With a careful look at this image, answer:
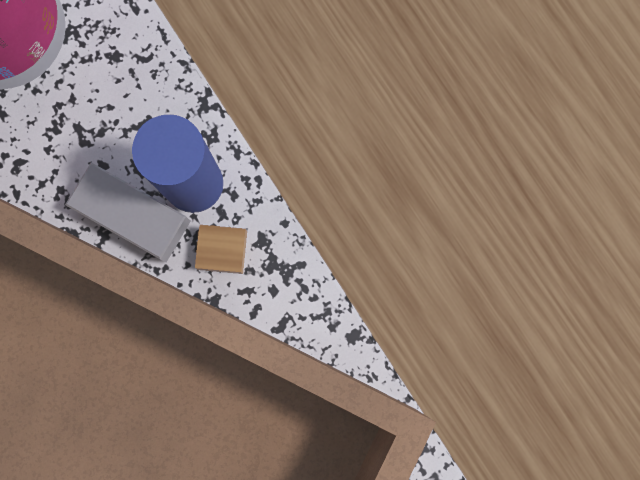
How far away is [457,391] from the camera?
1.19 metres

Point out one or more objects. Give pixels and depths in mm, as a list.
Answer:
- block (128, 212): 438 mm

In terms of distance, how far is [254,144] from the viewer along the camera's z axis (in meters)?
1.22

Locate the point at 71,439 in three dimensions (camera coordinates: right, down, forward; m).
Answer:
(-0.122, 0.098, 0.442)

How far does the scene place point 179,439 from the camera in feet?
1.45

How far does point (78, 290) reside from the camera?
1.476ft

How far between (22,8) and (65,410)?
19.2 cm

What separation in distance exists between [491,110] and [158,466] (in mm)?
898

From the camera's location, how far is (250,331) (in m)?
0.38

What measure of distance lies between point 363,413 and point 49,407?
0.548ft

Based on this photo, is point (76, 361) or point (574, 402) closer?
point (76, 361)

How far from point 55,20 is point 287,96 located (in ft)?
2.60

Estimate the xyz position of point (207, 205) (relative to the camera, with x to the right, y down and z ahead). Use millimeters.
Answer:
(-56, -17, 449)

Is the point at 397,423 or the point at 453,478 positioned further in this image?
the point at 453,478

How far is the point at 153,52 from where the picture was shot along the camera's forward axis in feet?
1.53

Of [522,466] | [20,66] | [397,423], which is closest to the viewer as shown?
[397,423]

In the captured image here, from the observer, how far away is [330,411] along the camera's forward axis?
444mm

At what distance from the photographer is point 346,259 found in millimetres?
1207
